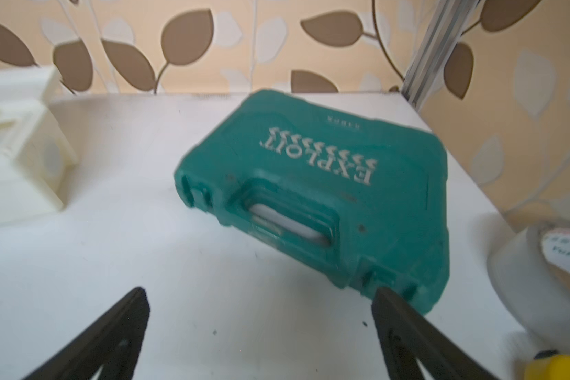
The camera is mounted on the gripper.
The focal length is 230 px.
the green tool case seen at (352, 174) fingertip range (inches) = 6
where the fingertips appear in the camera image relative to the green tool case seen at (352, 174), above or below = below
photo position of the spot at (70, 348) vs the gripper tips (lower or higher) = lower
